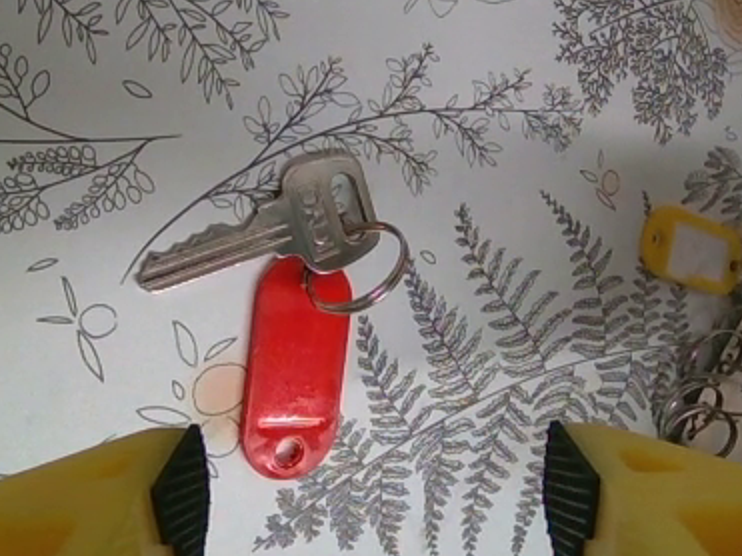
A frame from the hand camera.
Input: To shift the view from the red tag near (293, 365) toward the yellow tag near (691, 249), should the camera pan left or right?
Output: right
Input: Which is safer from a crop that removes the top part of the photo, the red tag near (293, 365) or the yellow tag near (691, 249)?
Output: the red tag
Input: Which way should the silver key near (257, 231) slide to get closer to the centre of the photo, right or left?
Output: right
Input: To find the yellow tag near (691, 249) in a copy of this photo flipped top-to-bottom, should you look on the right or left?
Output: right
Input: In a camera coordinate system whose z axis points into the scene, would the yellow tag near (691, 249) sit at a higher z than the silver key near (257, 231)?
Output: yes
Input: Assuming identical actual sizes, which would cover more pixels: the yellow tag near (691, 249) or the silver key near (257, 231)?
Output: the silver key
